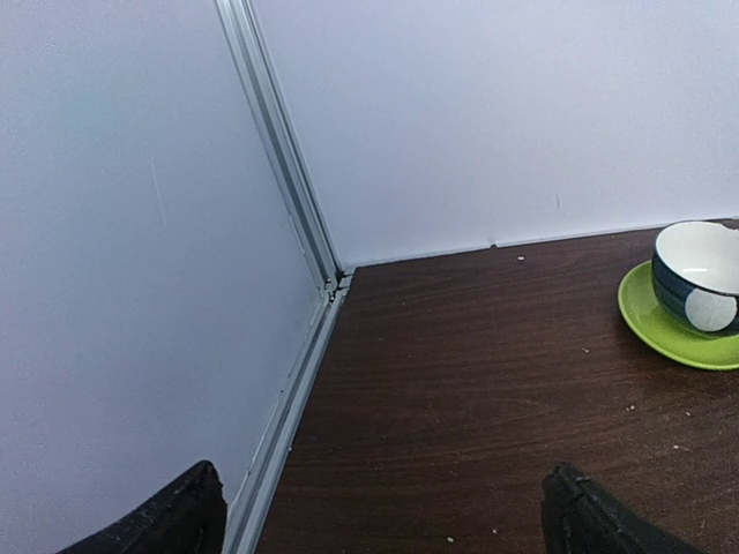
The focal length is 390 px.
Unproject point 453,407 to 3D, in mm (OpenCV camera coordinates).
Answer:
(55, 89, 278)

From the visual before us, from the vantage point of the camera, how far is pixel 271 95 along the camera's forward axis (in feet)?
1.338

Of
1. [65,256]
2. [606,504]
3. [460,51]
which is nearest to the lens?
[606,504]

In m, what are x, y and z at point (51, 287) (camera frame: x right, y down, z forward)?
(-0.178, 0.000, 0.159)

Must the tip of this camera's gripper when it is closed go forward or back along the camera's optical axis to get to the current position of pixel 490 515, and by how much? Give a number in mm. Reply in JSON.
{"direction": "forward", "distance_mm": 106}

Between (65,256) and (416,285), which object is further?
(416,285)

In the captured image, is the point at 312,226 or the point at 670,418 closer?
the point at 670,418

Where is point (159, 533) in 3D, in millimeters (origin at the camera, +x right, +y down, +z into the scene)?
(-46, 51, 61)

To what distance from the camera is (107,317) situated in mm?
197

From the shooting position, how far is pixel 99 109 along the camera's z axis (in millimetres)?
194

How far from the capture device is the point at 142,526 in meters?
0.058

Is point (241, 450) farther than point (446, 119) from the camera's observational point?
No

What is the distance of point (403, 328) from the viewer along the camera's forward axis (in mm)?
374

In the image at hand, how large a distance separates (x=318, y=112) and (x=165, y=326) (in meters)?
0.312

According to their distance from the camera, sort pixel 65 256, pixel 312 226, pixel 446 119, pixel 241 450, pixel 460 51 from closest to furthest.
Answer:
pixel 65 256 < pixel 241 450 < pixel 460 51 < pixel 446 119 < pixel 312 226

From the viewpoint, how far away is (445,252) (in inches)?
19.57

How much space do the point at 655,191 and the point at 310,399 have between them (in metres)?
0.477

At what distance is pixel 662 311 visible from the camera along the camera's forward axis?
275 millimetres

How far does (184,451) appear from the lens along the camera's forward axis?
233mm

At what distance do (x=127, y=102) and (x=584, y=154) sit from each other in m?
0.466

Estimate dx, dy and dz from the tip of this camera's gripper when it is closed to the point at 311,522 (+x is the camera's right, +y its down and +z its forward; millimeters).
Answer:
(-46, 102, 130)

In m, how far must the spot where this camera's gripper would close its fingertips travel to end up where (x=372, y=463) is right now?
0.175

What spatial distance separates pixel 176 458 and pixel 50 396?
0.103 metres

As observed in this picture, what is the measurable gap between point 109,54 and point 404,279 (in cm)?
37.2

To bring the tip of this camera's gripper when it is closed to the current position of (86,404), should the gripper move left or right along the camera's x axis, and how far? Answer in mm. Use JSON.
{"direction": "left", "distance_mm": 165}

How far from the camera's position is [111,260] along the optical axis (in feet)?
0.670

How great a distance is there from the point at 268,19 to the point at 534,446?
1.655 feet
